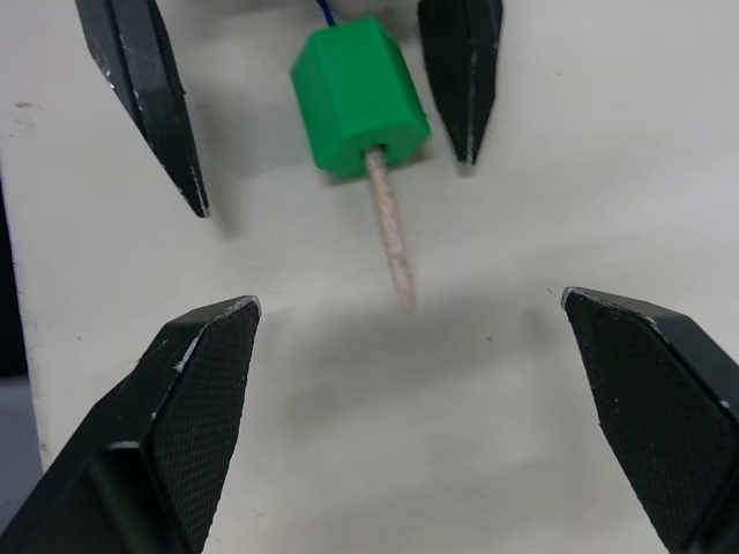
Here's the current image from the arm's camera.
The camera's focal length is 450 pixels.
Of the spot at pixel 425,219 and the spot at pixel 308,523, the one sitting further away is the spot at pixel 425,219.
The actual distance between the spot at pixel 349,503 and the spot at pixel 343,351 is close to 0.037 metres.
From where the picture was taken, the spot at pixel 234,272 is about 0.122 metres away.
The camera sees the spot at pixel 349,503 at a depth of 0.110 metres.
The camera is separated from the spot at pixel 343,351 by 0.118 metres.
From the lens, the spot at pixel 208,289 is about 0.121 metres away.
